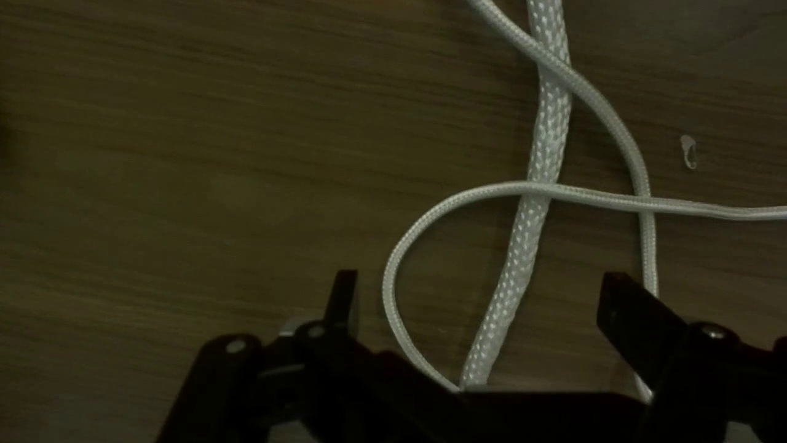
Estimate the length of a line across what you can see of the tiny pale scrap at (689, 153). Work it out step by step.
Physical size ≈ 1.7 cm
Endpoints: (686, 134), (693, 170)
Size in the image = √((693 - 686)² + (170 - 134)²) = 37 px
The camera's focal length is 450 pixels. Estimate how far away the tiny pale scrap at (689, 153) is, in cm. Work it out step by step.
Distance = focal length · physical size / size in the image = 450 · 1.7 / 37 = 20.7 cm
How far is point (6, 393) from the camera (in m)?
0.239
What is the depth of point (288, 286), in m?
0.226
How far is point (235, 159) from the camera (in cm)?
20.9
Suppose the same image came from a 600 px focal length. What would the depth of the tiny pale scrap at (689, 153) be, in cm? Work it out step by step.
Distance = focal length · physical size / size in the image = 600 · 1.7 / 37 = 27.6 cm
